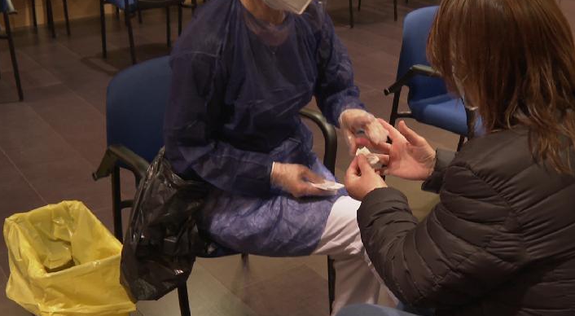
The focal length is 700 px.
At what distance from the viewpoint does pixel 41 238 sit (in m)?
2.23

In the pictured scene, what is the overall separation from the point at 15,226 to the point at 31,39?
12.4 ft

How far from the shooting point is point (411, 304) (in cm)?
121

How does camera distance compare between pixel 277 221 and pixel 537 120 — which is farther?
pixel 277 221

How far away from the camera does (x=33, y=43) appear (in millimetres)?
5414

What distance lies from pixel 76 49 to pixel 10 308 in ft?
10.6

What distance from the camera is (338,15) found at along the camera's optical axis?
6.29 meters

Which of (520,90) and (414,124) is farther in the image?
(414,124)

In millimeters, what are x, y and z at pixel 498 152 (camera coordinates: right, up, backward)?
(333, 8, -1088)

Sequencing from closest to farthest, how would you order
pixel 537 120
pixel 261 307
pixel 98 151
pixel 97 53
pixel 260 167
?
1. pixel 537 120
2. pixel 260 167
3. pixel 261 307
4. pixel 98 151
5. pixel 97 53

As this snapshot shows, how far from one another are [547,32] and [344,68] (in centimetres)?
94

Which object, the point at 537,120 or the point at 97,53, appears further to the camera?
the point at 97,53

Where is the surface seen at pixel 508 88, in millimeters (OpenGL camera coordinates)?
(371, 117, -1154)

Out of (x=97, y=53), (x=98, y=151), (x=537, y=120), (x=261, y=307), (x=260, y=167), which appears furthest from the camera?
(x=97, y=53)

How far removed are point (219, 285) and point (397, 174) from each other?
3.40ft

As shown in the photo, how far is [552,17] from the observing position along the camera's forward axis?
1.13 meters

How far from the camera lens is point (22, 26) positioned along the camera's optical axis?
5877mm

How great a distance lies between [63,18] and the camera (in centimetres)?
604

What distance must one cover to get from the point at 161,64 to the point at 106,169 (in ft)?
1.17

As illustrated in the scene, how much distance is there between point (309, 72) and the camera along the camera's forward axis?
1.91 meters

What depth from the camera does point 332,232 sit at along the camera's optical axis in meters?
1.81

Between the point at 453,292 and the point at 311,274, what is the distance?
1454mm

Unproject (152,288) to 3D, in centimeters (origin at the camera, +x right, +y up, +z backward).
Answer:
(-35, -34, -183)
